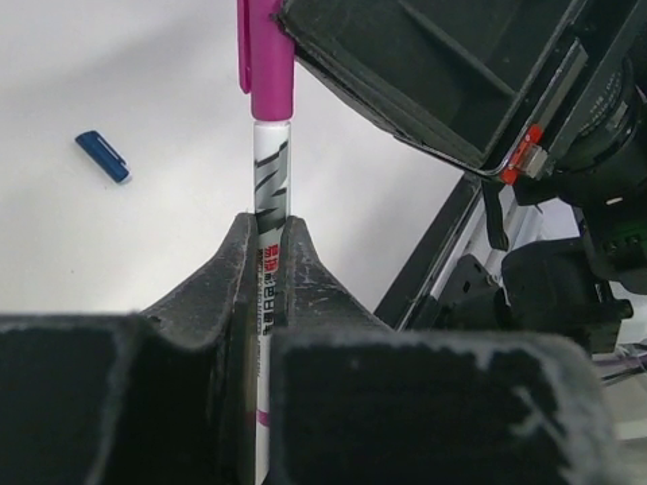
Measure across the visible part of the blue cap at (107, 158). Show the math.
Physical span ≈ 4.3 cm
Opposite edges: (82, 133), (128, 179)
Span in the image = √((128 - 82)² + (179 - 133)²) = 65 px
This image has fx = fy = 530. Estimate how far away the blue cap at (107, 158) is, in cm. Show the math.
Depth = focal length · physical span / span in the image = 530 · 4.3 / 65 = 35.1 cm
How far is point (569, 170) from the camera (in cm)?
22.2
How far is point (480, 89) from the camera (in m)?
0.160
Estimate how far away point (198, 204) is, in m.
0.392
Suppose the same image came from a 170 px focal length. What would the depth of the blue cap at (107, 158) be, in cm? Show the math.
Depth = focal length · physical span / span in the image = 170 · 4.3 / 65 = 11.2 cm
